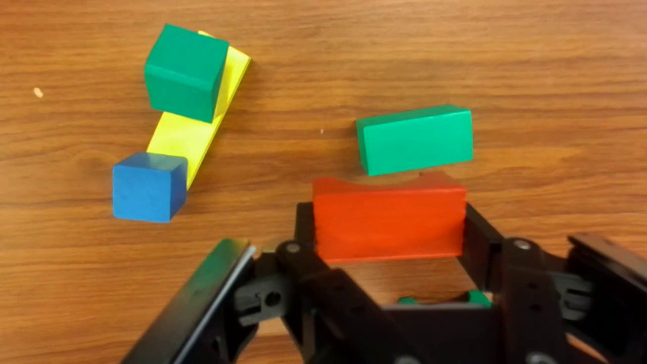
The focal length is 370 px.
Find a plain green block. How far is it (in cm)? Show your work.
Location: (414, 139)
Endpoints: (359, 148), (471, 130)
Size in pixels = √((471 - 359)² + (148 - 130)²) = 113 px
Real size ≈ 6.0 cm
Depth = focal length · real size / size in pixels = 370 · 6.0 / 113 = 19.6 cm
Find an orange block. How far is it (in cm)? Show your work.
Location: (394, 221)
Endpoints: (315, 220), (465, 213)
Size in pixels = √((465 - 315)² + (220 - 213)²) = 150 px
Real size ≈ 6.0 cm
Depth = focal length · real size / size in pixels = 370 · 6.0 / 150 = 14.8 cm
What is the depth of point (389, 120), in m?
0.20
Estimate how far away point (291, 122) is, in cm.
22.5
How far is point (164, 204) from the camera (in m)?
0.19
